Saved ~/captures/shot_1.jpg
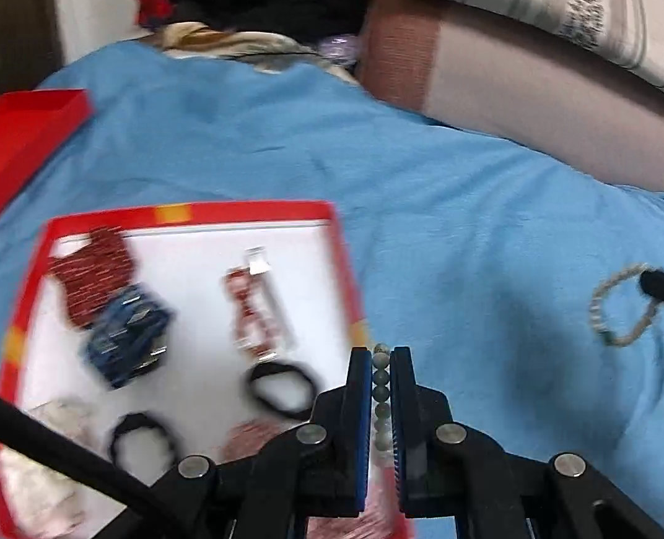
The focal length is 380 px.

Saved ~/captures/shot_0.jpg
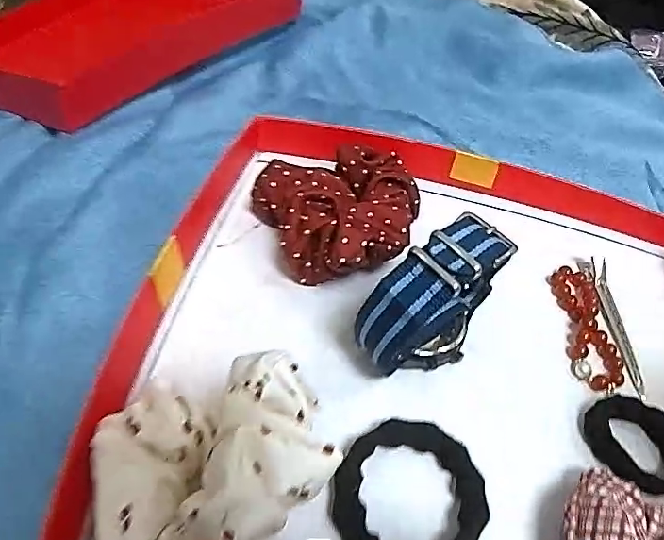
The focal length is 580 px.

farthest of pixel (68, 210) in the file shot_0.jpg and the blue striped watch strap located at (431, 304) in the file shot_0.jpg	pixel (68, 210) in the file shot_0.jpg
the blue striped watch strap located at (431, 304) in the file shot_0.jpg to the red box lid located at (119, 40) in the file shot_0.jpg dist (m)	0.399
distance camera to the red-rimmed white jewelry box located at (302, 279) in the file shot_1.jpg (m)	0.294
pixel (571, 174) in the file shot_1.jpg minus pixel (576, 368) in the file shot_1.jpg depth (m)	0.197
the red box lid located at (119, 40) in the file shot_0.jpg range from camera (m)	0.445
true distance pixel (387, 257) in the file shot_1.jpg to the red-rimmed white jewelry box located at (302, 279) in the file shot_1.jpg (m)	0.079
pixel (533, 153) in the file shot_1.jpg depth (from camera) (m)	0.486
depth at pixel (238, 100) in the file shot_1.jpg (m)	0.422
